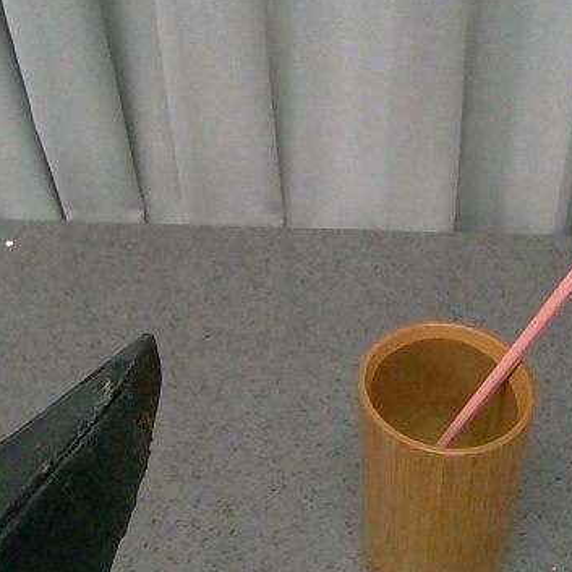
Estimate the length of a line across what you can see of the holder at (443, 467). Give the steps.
Real size ≈ 7.4 cm
Edges: (362, 455), (525, 455)
Size in pixels = 525 − 362 = 163 px
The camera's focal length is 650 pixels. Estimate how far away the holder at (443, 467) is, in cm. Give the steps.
Distance = focal length × real size / size in pixels = 650 × 7.4 / 163 = 29.5 cm
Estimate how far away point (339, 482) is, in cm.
39.9
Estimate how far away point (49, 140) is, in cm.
59.3
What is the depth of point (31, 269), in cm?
58.3
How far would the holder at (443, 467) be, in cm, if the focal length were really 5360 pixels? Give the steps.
Distance = focal length × real size / size in pixels = 5360 × 7.4 / 163 = 243.3 cm
